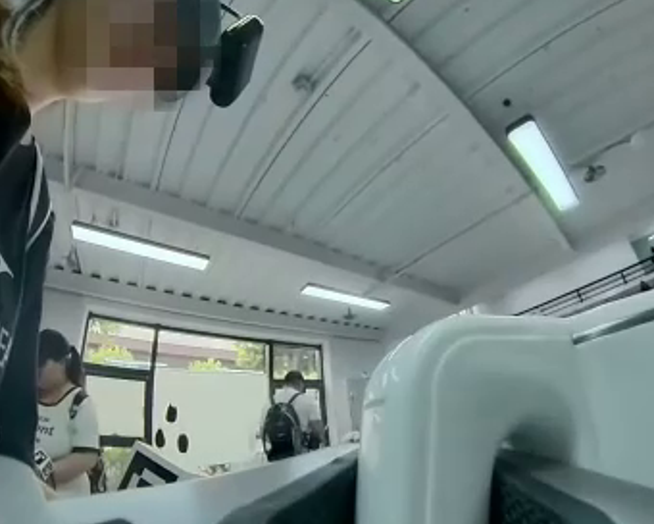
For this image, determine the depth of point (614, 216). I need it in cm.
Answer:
I'd estimate 241.8 cm.
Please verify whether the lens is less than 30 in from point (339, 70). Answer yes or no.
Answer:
no
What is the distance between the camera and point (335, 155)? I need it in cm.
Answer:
The depth is 218.0 cm.
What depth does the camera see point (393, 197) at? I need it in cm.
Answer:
I'd estimate 253.6 cm.
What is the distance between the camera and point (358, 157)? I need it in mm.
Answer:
Depth: 2183 mm.
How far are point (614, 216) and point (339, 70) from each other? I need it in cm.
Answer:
Somewhere around 349.0 cm.
